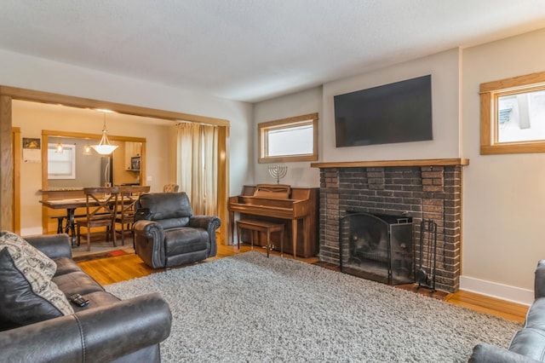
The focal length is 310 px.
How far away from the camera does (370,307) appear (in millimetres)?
2807

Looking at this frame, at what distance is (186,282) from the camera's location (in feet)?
11.4

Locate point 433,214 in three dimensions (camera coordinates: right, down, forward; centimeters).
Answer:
(179, 36, 340)

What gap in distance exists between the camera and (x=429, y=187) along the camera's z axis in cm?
341

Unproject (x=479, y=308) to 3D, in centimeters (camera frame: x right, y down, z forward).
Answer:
(194, 119, 288)

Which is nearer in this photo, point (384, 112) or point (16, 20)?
point (16, 20)

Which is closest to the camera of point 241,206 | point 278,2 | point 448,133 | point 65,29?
point 278,2

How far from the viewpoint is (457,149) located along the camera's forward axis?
3.29 m

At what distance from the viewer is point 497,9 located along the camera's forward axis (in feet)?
8.17

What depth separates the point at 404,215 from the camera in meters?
3.65

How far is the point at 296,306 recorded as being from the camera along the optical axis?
2.83m

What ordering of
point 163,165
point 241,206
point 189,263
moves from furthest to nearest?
point 163,165 → point 241,206 → point 189,263

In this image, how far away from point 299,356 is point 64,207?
4.79 metres

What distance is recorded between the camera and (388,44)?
316 centimetres

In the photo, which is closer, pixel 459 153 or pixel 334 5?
pixel 334 5

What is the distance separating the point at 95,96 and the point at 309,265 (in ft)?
11.6

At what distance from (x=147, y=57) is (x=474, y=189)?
387cm

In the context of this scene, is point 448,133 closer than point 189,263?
Yes

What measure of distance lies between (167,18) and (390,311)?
10.4 feet

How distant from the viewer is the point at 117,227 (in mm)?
6902

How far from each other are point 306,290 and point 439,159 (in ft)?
6.57

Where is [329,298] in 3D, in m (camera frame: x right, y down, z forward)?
(0.56, 1.14, 3.00)

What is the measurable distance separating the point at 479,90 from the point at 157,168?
23.0 ft
